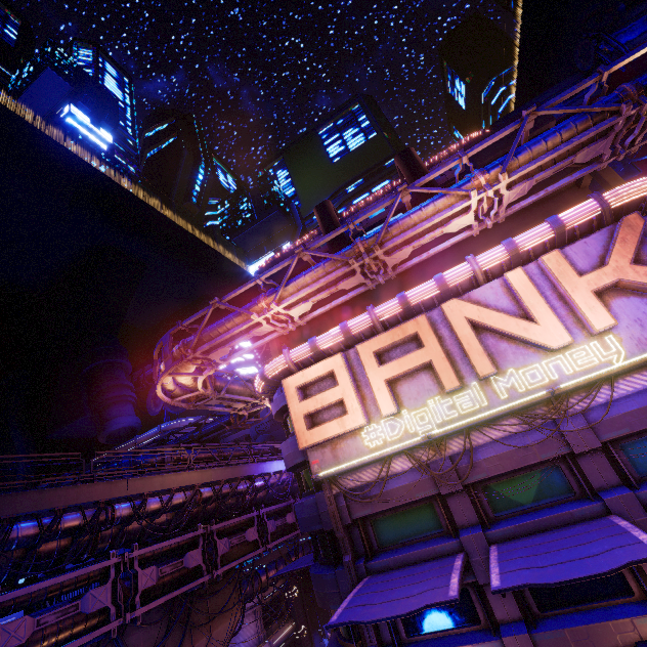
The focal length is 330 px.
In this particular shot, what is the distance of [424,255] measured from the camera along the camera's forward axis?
47.8 feet

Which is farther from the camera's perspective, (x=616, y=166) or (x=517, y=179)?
(x=616, y=166)

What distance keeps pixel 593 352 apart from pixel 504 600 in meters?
9.43

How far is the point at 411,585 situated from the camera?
10.5m

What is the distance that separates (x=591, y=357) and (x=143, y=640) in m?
24.4

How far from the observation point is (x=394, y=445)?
44.3 ft

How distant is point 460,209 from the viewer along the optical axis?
40.5 feet

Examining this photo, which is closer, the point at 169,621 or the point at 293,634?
the point at 169,621

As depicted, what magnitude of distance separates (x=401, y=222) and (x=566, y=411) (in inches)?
367

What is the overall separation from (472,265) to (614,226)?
16.5ft

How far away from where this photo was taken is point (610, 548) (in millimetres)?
8371

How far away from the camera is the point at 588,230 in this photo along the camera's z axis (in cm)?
1375

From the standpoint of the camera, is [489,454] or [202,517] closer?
[489,454]

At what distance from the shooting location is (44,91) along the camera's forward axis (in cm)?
7017

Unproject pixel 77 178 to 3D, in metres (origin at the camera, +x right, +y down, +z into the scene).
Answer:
(-41.61, -24.51, 55.39)

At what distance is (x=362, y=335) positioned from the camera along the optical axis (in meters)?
16.4

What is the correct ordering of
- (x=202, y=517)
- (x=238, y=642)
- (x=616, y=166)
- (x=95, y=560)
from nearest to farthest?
(x=95, y=560) < (x=202, y=517) < (x=238, y=642) < (x=616, y=166)

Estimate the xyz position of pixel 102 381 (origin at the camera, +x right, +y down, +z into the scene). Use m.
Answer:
(-35.58, 9.29, 52.78)

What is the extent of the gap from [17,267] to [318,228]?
55.8 meters

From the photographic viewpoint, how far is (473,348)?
12671mm

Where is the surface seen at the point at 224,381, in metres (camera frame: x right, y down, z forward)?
(-7.02, 4.09, 23.24)

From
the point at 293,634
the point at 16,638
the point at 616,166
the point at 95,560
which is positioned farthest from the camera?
the point at 616,166

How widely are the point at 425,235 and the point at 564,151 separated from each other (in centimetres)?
521
